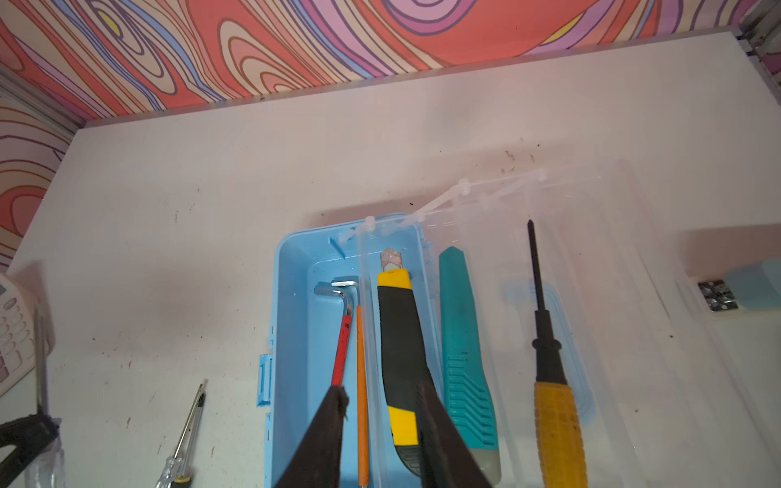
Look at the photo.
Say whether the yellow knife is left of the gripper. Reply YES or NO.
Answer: NO
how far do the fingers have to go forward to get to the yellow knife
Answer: About 90 mm
